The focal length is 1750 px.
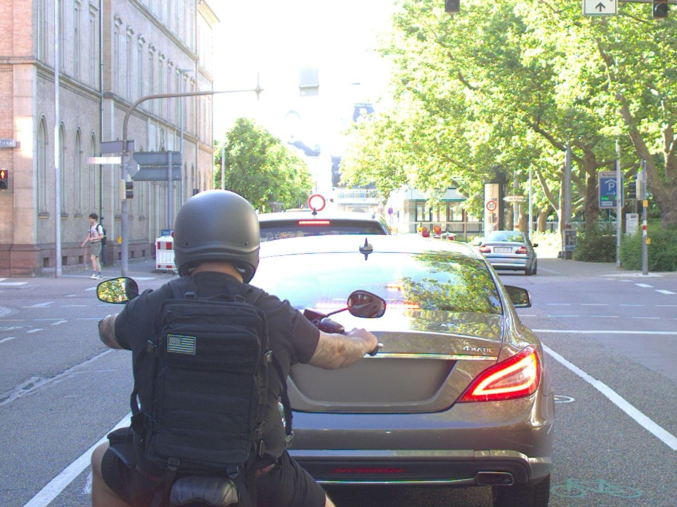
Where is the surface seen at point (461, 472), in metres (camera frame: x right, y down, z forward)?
(0.56, 0.98, 7.88)

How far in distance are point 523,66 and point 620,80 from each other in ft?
41.3

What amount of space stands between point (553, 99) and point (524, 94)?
1203 millimetres

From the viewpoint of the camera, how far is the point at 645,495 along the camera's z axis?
9.85 metres

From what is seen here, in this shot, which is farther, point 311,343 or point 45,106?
point 45,106

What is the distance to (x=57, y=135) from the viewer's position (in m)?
50.9

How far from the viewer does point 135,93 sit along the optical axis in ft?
209

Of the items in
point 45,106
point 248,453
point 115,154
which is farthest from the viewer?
point 115,154

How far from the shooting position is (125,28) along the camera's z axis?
200 feet

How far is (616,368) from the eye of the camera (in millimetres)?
18443

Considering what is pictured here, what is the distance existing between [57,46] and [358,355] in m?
46.6

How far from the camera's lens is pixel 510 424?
7.94m

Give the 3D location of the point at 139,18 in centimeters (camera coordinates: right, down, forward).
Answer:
(-730, -859, 6438)

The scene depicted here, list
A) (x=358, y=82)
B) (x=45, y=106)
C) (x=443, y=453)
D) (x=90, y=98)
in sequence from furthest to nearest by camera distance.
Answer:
1. (x=90, y=98)
2. (x=358, y=82)
3. (x=45, y=106)
4. (x=443, y=453)

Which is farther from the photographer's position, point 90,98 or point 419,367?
point 90,98

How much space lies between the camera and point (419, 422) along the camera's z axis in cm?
796

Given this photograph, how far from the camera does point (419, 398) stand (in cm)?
795

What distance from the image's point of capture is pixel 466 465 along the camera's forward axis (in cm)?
781

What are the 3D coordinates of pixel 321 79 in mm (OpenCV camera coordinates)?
(-505, -5140, 51987)

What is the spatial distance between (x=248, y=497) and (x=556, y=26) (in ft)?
180

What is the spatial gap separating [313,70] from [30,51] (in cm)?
839

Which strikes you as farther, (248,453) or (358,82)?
(358,82)

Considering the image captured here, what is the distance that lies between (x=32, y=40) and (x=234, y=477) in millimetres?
44802
